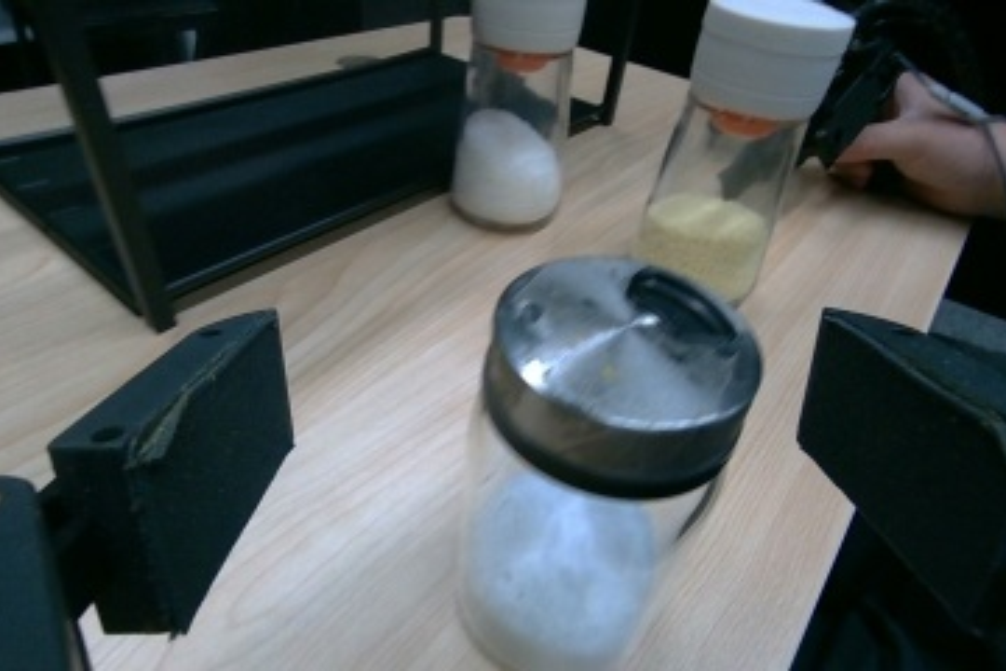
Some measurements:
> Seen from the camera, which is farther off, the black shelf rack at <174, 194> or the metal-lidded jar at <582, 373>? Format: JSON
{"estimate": "black shelf rack"}
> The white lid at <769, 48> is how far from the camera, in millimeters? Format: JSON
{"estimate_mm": 279}
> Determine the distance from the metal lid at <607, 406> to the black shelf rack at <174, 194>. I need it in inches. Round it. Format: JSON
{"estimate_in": 14}
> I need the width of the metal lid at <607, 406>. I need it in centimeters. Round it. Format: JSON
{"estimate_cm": 6}
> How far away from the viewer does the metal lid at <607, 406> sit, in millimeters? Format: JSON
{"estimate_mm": 127}
